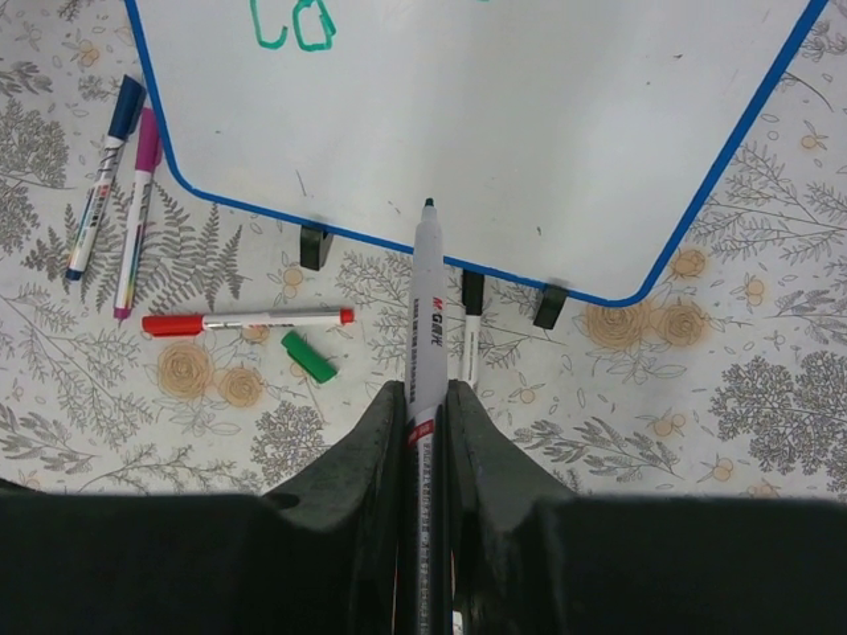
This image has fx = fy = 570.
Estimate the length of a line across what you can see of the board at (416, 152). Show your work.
Actual size ≈ 30.9 cm
Edges: (166, 152), (732, 152)
Apparent size = 732 − 166 = 566 px
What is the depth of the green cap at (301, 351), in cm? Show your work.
Actual size ≈ 4.1 cm
Edges: (285, 336), (330, 379)
Apparent size = √((330 − 285)² + (379 − 336)²) = 62 px
Distance = focal length × actual size / apparent size = 570 × 4.1 / 62 = 37.7 cm
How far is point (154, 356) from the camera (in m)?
0.390
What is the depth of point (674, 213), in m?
0.290
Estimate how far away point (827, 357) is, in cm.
36.1
